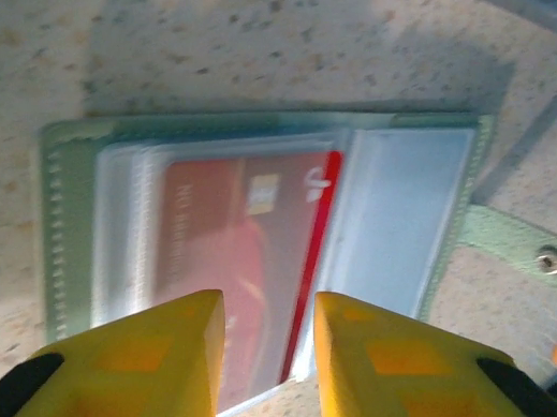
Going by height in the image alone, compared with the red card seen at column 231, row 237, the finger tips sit lower.
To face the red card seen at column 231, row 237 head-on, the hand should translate 1.0 cm to the left and 0.7 cm up.
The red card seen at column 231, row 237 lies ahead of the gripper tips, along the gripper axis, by 1.8 cm.
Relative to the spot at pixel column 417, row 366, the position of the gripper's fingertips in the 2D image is higher.
